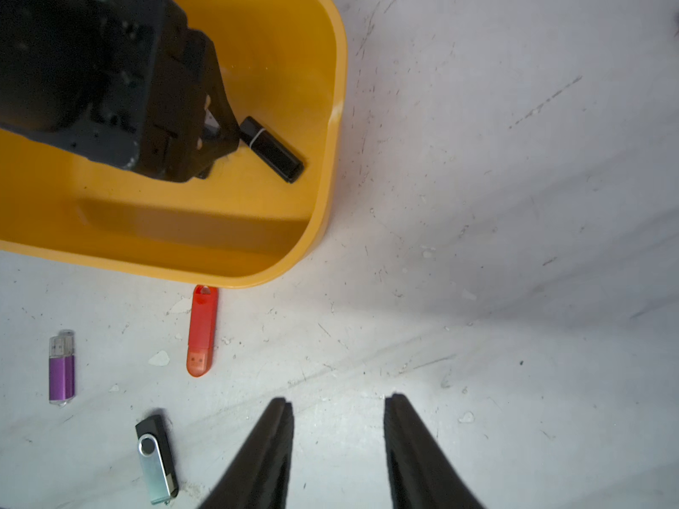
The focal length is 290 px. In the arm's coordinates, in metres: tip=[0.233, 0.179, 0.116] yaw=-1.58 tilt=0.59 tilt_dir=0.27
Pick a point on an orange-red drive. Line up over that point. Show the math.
Orange-red drive: at (200, 330)
Going straight down, the gripper lands at: (365, 344)
Offset right in the image: about -0.121 m
Offset up in the image: about 0.006 m
Image right, in the arm's axes = (cos(yaw), sin(yaw)) = (cos(-1.58), sin(-1.58)) = (-0.009, -1.000)
Image up, in the arm's axes = (-sin(yaw), cos(yaw)) = (1.000, -0.009)
Move = offset right * image right + offset up * image up = -0.121 * (-0.009, -1.000) + 0.006 * (1.000, -0.009) = (0.007, 0.121) m
Goal = tip + move = (0.233, 0.179) + (0.007, 0.121) = (0.240, 0.300) m
Distance to move = sqrt(0.007^2 + 0.121^2) = 0.121 m
Lined up to begin with (within 0.02 m)? 0.121 >= 0.02, so no
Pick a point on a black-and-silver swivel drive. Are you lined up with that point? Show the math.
Black-and-silver swivel drive: at (155, 456)
Going straight down, the gripper lands at: (365, 344)
Offset right in the image: about -0.152 m
Offset up in the image: about -0.079 m
Image right, in the arm's axes = (cos(yaw), sin(yaw)) = (cos(-1.58), sin(-1.58)) = (-0.009, -1.000)
Image up, in the arm's axes = (-sin(yaw), cos(yaw)) = (1.000, -0.009)
Move = offset right * image right + offset up * image up = -0.152 * (-0.009, -1.000) + (-0.079) * (1.000, -0.009) = (-0.078, 0.153) m
Goal = tip + move = (0.233, 0.179) + (-0.078, 0.153) = (0.155, 0.332) m
Distance to move = sqrt((-0.078)^2 + 0.153^2) = 0.172 m
Lined up (within 0.02 m)? 0.172 >= 0.02, so no
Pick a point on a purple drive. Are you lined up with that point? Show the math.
Purple drive: at (62, 367)
Going straight down, the gripper lands at: (365, 344)
Offset right in the image: about -0.244 m
Offset up in the image: about -0.026 m
Image right, in the arm's axes = (cos(yaw), sin(yaw)) = (cos(-1.58), sin(-1.58)) = (-0.009, -1.000)
Image up, in the arm's axes = (-sin(yaw), cos(yaw)) = (1.000, -0.009)
Move = offset right * image right + offset up * image up = -0.244 * (-0.009, -1.000) + (-0.026) * (1.000, -0.009) = (-0.024, 0.244) m
Goal = tip + move = (0.233, 0.179) + (-0.024, 0.244) = (0.209, 0.423) m
Distance to move = sqrt((-0.024)^2 + 0.244^2) = 0.245 m
Lined up (within 0.02 m)? 0.245 >= 0.02, so no
